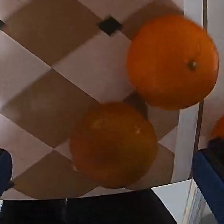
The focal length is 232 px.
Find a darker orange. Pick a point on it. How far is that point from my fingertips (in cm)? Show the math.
Where the fingertips would meet: at (100, 144), depth: about 13.1 cm
Darker orange: at (112, 144), depth: about 12.2 cm
Ahead = object depth - fingertip depth = 12.2 - 13.1 = -0.9 cm
Right of the fingertips: about 0.7 cm
Down from the fingertips: about -0.2 cm
Distance = sqrt(ahead^2 + right^2 + down^2) = sqrt((-0.9)^2 + 0.7^2 + (-0.2)^2) = 1.2 cm
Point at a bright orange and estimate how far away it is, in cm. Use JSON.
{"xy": [171, 61], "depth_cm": 12.6}
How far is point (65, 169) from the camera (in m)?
0.170
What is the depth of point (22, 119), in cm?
15.8
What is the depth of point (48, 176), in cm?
16.8
